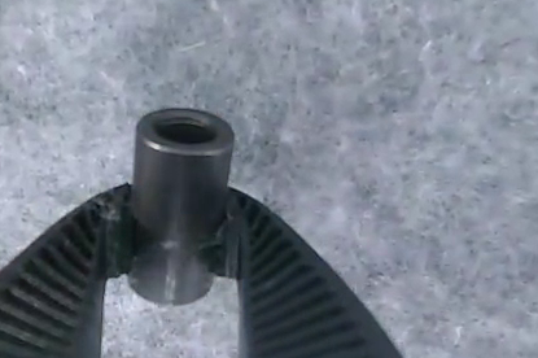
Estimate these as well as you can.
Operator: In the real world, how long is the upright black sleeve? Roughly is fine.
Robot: About 0.04 meters
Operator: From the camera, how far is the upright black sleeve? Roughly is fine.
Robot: About 0.10 meters
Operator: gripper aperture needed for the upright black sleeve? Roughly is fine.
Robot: About 0.02 meters
